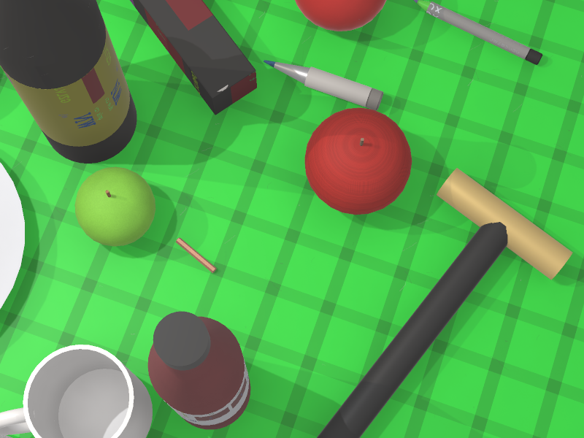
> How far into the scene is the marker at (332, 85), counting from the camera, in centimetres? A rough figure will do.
about 83 centimetres
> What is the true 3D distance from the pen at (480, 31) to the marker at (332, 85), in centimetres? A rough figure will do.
about 13 centimetres
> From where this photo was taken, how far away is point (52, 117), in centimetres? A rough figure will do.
about 74 centimetres
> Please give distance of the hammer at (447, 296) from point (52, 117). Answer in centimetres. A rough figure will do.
about 32 centimetres
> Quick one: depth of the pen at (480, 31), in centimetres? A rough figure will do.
about 85 centimetres
